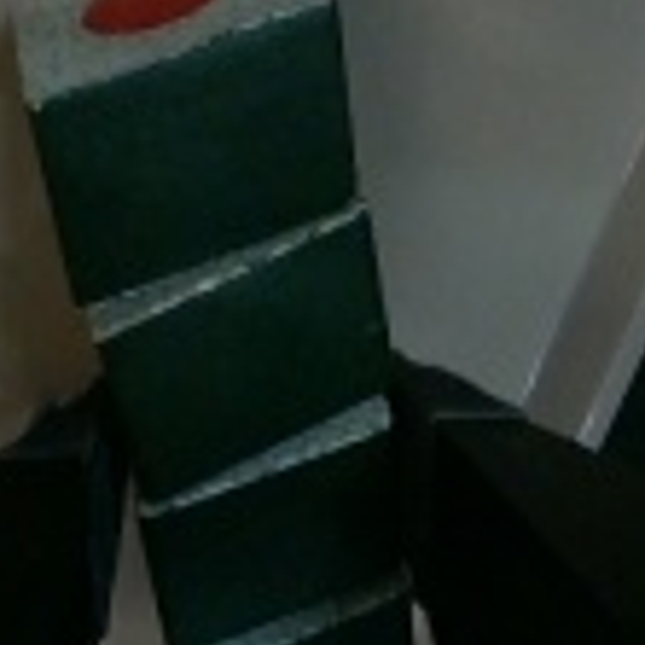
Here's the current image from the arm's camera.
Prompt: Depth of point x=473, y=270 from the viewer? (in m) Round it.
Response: 0.18 meters.

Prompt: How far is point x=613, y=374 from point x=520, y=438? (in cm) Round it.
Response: 8 centimeters.

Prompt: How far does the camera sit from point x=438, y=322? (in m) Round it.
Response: 0.18 meters.

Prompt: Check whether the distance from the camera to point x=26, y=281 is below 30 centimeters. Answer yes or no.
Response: Yes.

